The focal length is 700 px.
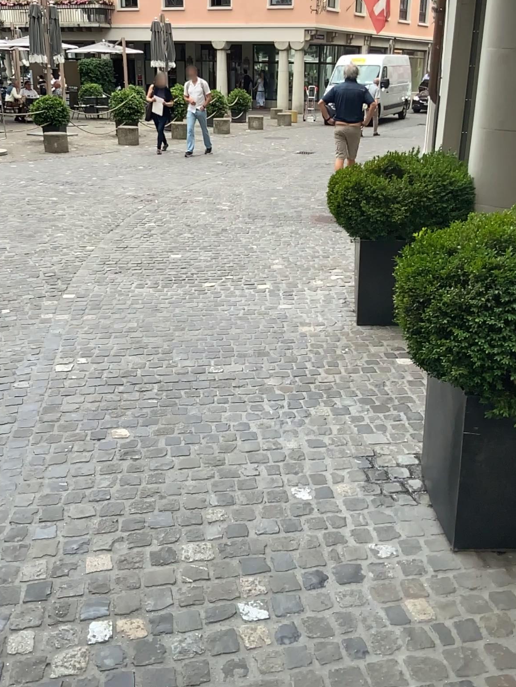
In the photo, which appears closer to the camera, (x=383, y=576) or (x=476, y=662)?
(x=476, y=662)

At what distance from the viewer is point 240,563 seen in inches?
95.0

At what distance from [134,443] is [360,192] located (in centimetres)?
229

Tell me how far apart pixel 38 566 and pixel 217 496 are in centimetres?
71

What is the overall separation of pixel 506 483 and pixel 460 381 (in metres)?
0.41

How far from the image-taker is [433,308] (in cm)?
224

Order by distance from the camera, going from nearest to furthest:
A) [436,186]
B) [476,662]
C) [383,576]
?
[476,662], [383,576], [436,186]

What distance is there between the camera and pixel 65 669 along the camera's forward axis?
6.55 feet

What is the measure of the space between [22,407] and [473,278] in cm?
241

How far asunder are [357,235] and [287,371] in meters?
1.18

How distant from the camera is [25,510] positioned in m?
2.73

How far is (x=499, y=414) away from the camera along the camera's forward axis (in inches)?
86.2

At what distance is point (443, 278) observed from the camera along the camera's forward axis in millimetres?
2227

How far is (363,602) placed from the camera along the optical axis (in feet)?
7.28

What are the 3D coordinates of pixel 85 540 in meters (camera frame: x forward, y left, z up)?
(2.54, 0.62, -0.70)

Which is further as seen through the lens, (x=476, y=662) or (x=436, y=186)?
(x=436, y=186)

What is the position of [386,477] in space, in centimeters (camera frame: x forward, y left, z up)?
(293, -53, -55)

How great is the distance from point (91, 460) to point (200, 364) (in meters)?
1.17

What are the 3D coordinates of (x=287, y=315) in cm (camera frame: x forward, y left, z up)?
(497, -21, 20)

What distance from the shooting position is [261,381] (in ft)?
12.7

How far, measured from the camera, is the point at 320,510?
2.71m

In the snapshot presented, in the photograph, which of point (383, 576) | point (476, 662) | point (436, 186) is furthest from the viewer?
point (436, 186)

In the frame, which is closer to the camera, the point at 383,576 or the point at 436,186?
the point at 383,576
